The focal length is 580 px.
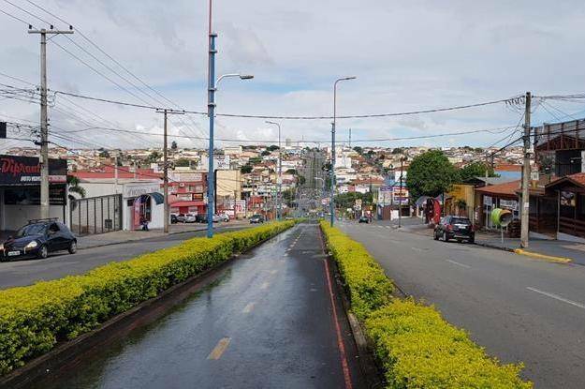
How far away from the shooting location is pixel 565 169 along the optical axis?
133 feet

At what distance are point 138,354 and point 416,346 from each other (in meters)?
4.31

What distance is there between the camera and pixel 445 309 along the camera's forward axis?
11430 millimetres

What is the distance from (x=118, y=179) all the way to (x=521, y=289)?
1899 inches

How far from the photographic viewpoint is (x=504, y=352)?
8.09 metres

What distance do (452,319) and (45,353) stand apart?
6.81 metres

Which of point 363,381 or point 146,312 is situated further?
point 146,312

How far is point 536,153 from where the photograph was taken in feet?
140

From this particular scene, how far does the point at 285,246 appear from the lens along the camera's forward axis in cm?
3067

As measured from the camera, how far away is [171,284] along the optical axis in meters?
13.7

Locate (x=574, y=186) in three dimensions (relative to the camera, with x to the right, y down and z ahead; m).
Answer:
(16.31, -0.49, 33.31)

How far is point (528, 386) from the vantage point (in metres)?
4.24

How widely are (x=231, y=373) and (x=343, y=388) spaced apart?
1.43 m

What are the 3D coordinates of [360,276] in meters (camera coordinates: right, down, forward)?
(1.16, 1.40, 9.79)

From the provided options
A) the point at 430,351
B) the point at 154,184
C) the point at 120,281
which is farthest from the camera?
the point at 154,184

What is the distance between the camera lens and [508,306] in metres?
11.8

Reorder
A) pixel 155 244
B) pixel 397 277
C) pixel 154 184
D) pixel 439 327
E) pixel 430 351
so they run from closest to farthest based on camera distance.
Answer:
pixel 430 351 < pixel 439 327 < pixel 397 277 < pixel 155 244 < pixel 154 184

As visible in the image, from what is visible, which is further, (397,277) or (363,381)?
(397,277)

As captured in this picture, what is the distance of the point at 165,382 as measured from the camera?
6625 millimetres

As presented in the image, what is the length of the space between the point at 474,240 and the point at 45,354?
32.8m

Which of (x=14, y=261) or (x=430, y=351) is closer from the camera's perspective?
(x=430, y=351)

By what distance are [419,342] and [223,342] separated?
402 centimetres

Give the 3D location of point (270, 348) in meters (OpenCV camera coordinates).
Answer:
(-0.33, 2.23, 8.35)
